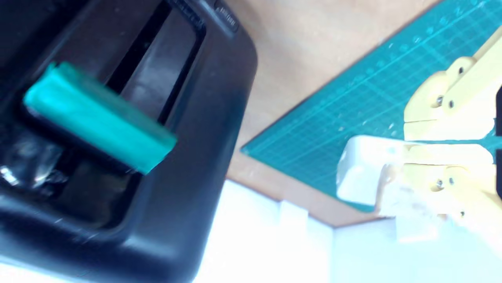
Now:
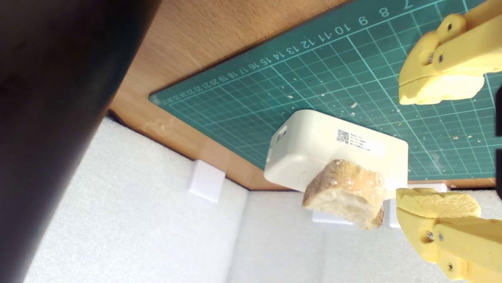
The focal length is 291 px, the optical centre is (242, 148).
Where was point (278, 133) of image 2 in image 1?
[340, 159]
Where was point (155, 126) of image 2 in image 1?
[245, 174]
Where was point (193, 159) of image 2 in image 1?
[279, 200]
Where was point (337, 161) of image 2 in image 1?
[386, 164]
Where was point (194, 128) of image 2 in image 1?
[275, 170]
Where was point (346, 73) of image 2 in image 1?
[377, 102]
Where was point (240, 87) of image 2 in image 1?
[302, 129]
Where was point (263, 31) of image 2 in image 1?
[310, 89]
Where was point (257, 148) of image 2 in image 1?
[328, 179]
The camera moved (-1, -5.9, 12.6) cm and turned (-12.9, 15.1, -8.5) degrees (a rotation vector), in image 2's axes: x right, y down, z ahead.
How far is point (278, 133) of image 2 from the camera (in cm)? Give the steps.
Same point in image 1: (340, 159)
Lens distortion: small
Corrected for the turn = (340, 159) rotated by (12.9, -15.1, 8.5) degrees = (263, 102)
Parallax in y = 102 - 133 = -31 px
Pixels from centre = 102 - 148 = -46 px
Depth = (focal length * move down - pixels from centre * move ahead) / parallax = (291 * (-5.9) - (-46) * 12.6) / (-31) = (-1716.9 - (-579.6)) / (-31) = -1137.3 / (-31) = 36.7 cm
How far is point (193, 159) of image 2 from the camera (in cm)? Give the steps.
Same point in image 1: (279, 200)
Lens distortion: small
Corrected for the turn = (279, 200) rotated by (12.9, -15.1, 8.5) degrees = (199, 133)
Parallax in y = 133 - 159 = -26 px
Pixels from centre = 133 - 148 = -15 px
Depth = (focal length * move down - pixels from centre * move ahead) / parallax = (291 * (-5.9) - (-15) * 12.6) / (-26) = (-1716.9 - (-189)) / (-26) = -1527.9 / (-26) = 58.8 cm
